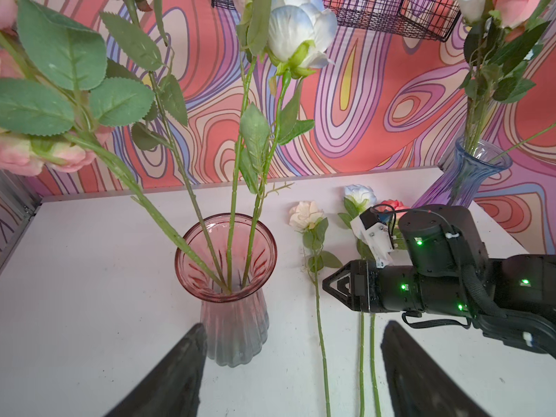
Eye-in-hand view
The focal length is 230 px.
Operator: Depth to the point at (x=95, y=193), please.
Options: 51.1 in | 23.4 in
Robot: 23.4 in
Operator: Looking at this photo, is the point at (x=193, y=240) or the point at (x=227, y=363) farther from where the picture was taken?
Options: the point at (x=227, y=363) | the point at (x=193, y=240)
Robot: the point at (x=227, y=363)
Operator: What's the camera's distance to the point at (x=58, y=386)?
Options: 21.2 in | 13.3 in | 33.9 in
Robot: 13.3 in
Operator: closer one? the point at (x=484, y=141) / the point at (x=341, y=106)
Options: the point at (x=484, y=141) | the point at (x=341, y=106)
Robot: the point at (x=484, y=141)
